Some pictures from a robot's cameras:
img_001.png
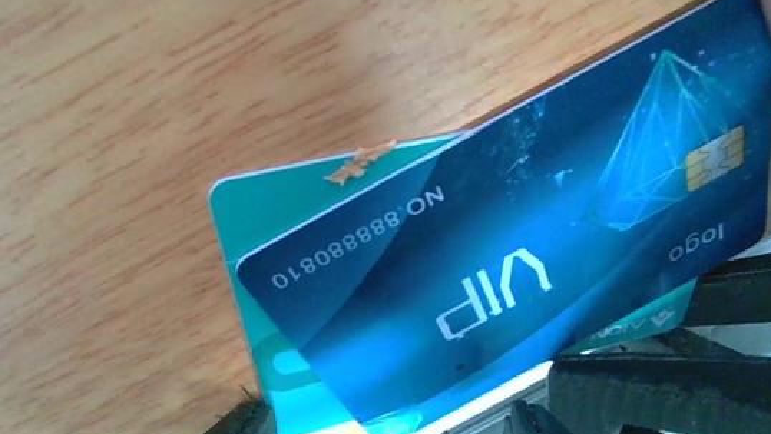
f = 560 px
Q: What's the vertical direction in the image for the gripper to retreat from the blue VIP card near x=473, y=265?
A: down
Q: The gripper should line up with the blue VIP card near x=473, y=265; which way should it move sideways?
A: right
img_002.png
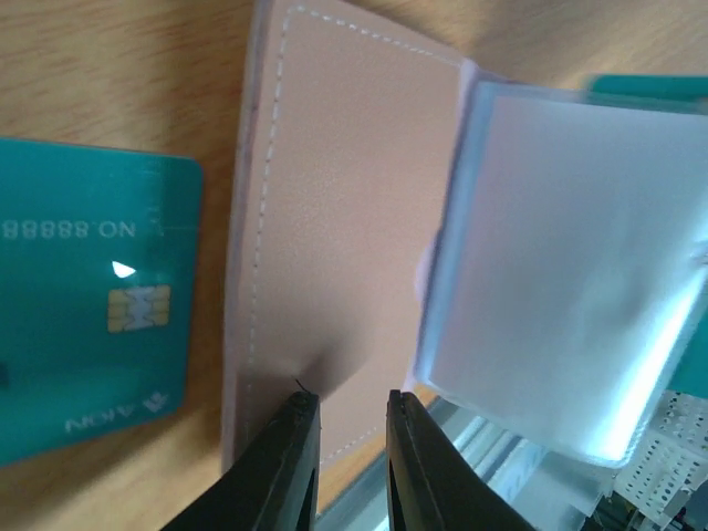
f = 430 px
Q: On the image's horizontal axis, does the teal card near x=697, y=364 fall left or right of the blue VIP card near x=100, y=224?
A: right
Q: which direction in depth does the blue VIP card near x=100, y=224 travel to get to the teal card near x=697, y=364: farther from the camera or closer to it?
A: farther
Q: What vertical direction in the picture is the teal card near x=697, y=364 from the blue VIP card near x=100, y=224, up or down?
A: down
